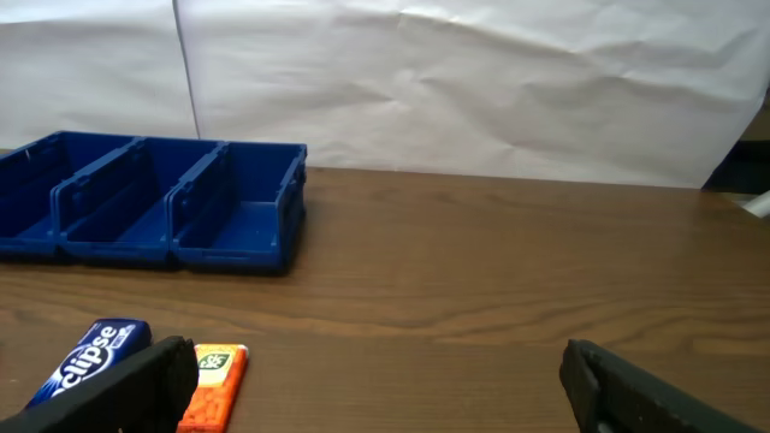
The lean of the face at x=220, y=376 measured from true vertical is 89°.
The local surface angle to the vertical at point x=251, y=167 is 0°.
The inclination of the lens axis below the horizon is 30°.
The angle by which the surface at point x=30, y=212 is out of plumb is 7°.
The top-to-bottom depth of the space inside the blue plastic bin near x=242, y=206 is 0.08m.
